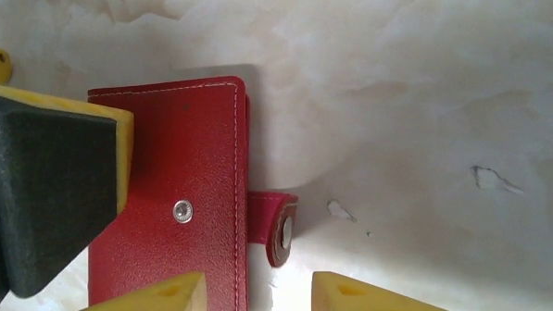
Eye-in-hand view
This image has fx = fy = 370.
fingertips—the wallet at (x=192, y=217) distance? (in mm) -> Approximately 53 millimetres
